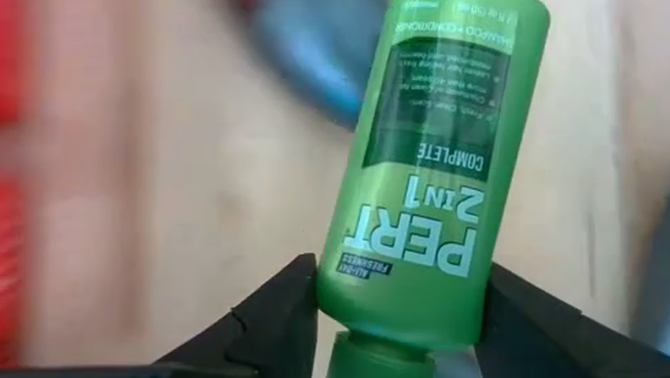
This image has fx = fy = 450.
depth gap the surface at x=669, y=15 vs the bright green Pert bottle at x=441, y=153 (centimeters):
8.0
depth reading for the surface at x=257, y=134 (centimeters):
17.3
distance the bright green Pert bottle at x=441, y=153 to the surface at x=397, y=270 (centimeters):
2.4
